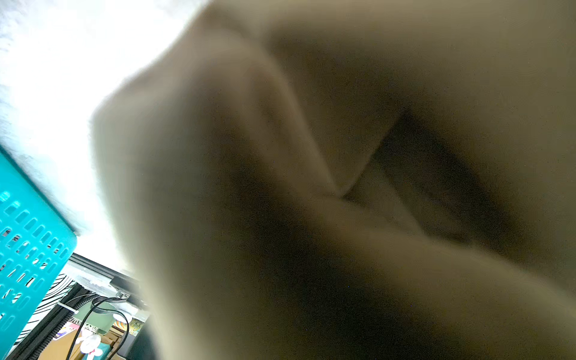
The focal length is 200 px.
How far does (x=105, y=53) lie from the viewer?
3.05 inches

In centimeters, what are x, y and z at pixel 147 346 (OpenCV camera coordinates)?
(-18.3, 20.7, 26.8)

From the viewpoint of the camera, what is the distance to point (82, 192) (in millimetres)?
160

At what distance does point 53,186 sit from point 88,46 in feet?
0.521

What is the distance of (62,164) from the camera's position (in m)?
0.140

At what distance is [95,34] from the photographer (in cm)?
7.4

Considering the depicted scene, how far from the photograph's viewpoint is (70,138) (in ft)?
0.392

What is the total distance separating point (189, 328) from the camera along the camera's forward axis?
0.068m

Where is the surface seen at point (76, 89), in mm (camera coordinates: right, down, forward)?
(-98, -41, 95)

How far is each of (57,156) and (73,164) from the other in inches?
0.45

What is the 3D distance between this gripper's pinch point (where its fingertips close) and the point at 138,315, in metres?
0.328

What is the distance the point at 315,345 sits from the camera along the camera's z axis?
2.38 inches

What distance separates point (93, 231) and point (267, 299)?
0.250m

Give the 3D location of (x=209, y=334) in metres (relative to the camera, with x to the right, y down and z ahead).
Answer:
(-0.024, 0.046, 0.065)

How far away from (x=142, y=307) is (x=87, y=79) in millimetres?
353

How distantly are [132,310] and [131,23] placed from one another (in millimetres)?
413

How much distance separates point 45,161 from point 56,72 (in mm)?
95

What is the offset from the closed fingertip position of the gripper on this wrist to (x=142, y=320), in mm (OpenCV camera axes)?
(-215, 146, 209)

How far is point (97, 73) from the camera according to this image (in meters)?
0.085

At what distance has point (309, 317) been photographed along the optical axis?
6.4 centimetres
